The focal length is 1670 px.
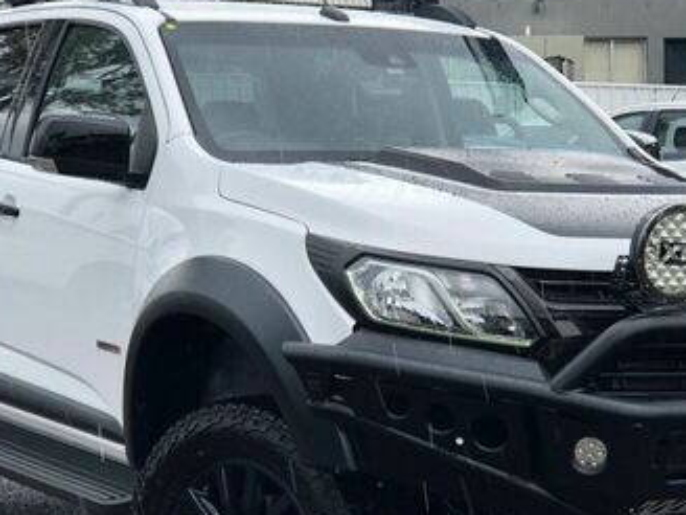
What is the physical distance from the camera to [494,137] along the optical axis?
5469mm

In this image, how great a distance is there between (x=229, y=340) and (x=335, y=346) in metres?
0.66

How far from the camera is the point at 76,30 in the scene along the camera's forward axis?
5765 mm

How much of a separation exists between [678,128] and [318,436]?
11037 mm

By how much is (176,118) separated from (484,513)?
63.5 inches

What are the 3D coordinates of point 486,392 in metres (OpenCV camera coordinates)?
(0.34, 0.32, 3.91)

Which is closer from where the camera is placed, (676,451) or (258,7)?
(676,451)

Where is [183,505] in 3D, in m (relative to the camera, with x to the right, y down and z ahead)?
(-0.44, 0.68, 4.61)

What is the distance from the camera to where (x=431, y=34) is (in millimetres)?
5843

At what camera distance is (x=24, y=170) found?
5646mm

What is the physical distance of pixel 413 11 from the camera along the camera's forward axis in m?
6.37

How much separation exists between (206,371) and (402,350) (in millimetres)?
982

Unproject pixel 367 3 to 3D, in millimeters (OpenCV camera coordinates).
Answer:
(91, -953, 6307)

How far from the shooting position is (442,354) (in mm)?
4022

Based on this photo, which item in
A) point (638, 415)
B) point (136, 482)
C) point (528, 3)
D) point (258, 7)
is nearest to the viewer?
point (638, 415)

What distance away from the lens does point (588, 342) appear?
4.01m

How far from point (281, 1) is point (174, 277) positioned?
5.33 feet

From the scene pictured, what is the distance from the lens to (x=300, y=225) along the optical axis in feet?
14.5

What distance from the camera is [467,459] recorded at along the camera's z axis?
397 centimetres

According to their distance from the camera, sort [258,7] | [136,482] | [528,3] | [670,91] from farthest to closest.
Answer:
[528,3], [670,91], [258,7], [136,482]

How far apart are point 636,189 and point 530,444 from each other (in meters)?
1.12

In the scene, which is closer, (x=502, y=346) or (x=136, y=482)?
(x=502, y=346)
